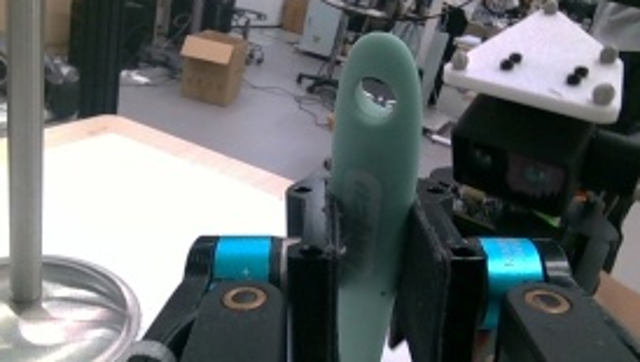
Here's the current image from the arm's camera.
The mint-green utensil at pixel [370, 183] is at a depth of 9.7cm.
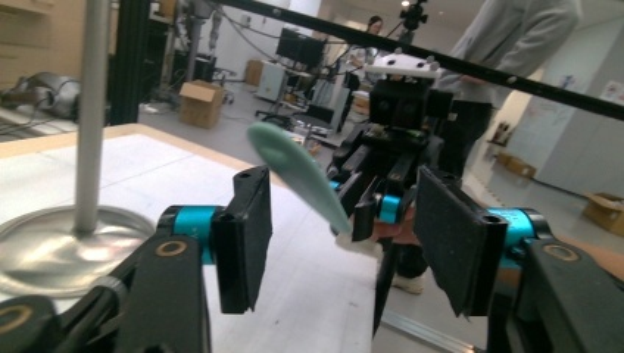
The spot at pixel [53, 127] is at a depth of 193.8cm.
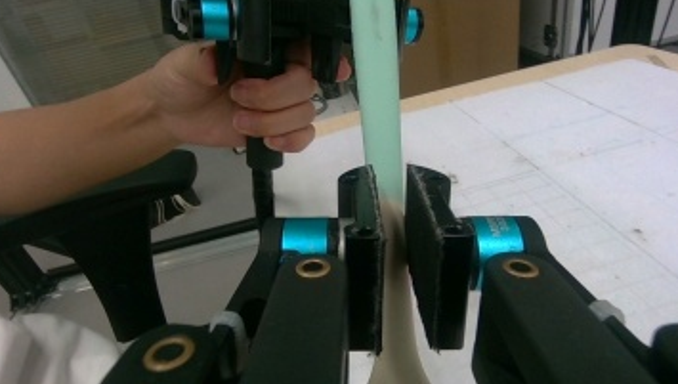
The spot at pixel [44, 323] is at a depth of 34.9cm.
